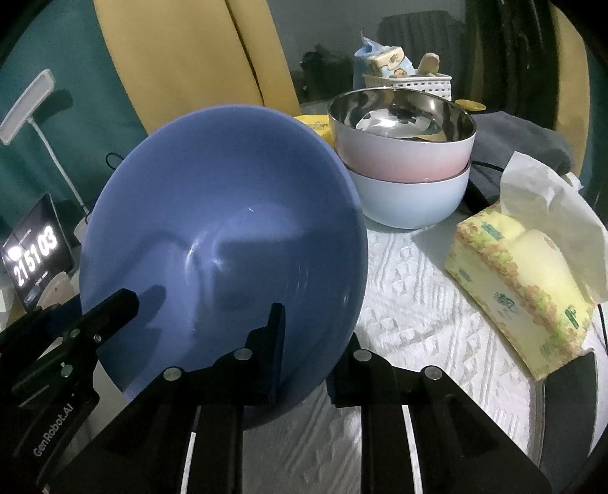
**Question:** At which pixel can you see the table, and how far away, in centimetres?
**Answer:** column 418, row 312, 14.4cm

